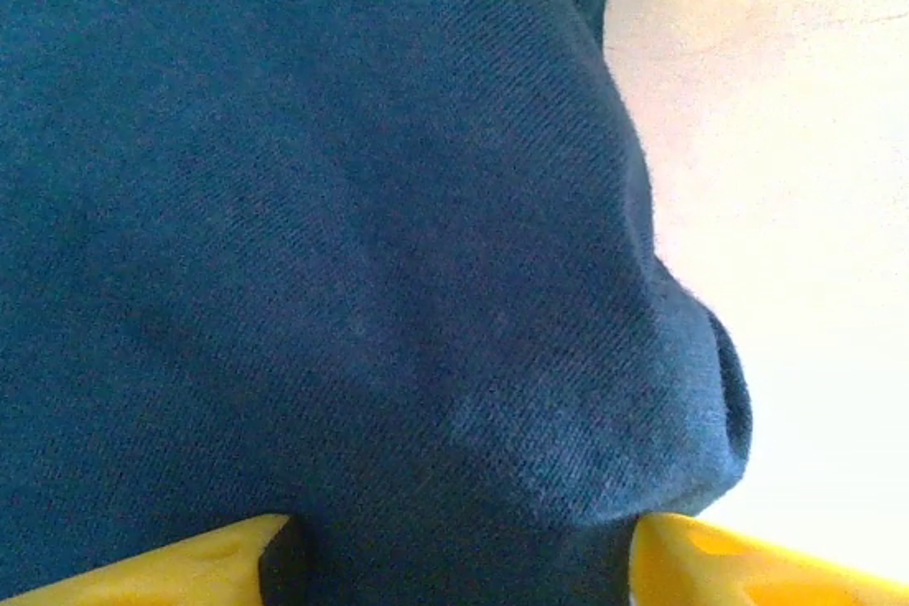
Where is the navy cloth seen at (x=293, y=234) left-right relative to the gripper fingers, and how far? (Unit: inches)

left 0.9

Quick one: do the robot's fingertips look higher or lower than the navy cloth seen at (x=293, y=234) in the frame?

lower

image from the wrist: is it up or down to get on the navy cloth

up

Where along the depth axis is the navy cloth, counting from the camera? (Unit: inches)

3.5

